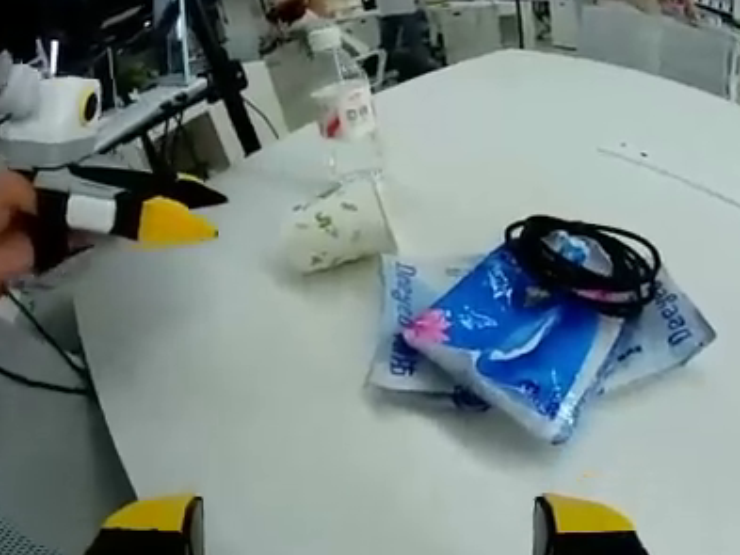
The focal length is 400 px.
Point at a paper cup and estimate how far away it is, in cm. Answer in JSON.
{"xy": [336, 230], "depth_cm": 28.1}
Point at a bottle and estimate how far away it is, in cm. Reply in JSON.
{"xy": [341, 89], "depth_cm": 32.5}
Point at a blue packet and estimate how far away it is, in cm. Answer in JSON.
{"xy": [530, 348], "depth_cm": 18.9}
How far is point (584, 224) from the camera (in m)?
0.254
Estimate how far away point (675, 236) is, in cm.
26.3
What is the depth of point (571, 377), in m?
0.187
